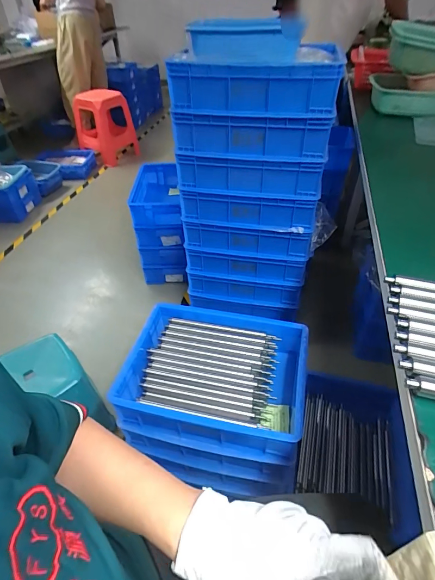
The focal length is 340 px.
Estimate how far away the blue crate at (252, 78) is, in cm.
85.3
